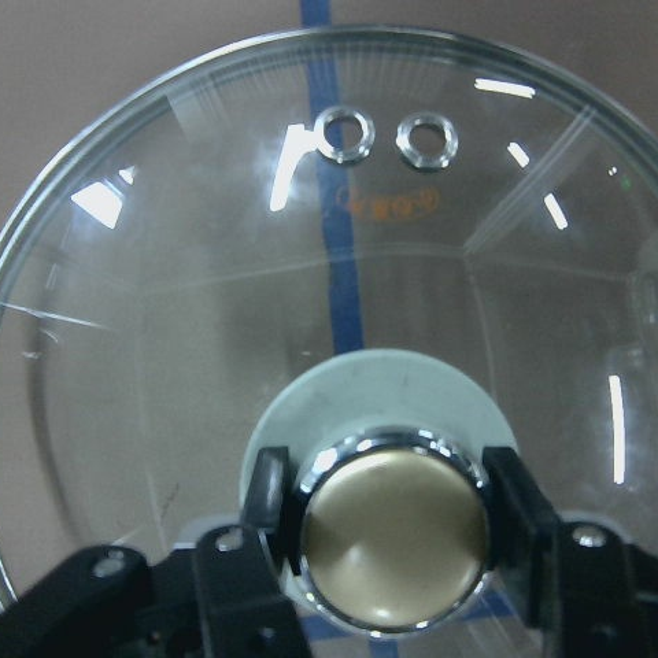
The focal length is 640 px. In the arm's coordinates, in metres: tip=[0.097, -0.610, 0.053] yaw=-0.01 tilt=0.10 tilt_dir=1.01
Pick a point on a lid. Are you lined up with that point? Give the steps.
Lid: pixel (314, 195)
Spot straight below the gripper: (389, 482)
Error right in the image ≈ -0.018 m
Error up in the image ≈ 0.074 m
Image right, in the arm's axes = (cos(yaw), sin(yaw)) = (cos(-0.01), sin(-0.01)) = (1.000, -0.010)
Image up, in the arm's axes = (-sin(yaw), cos(yaw)) = (0.010, 1.000)
Move = error right × image right + error up × image up = -0.018 × (1.000, -0.010) + 0.074 × (0.010, 1.000) = (-0.017, 0.074) m
Goal = tip + move = (0.097, -0.610) + (-0.017, 0.074) = (0.080, -0.536) m
Length of the move = √((-0.017)² + 0.074²) = 0.076 m
Lined up (within 0.02 m)? 0.076 ≥ 0.02, so no
